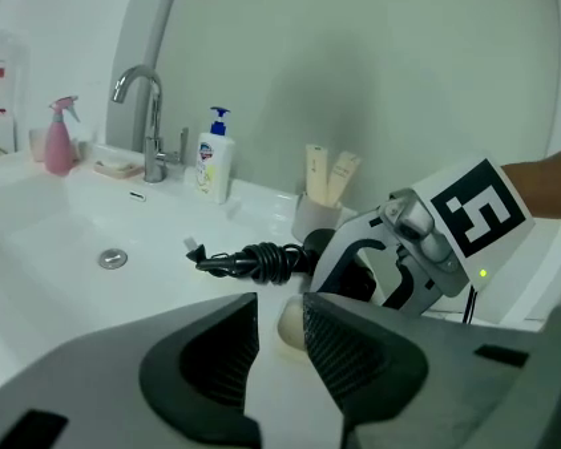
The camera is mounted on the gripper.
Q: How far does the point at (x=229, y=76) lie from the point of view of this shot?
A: 50.1 centimeters
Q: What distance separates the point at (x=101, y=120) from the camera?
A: 45.7 centimeters
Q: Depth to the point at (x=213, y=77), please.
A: 50.8 centimeters
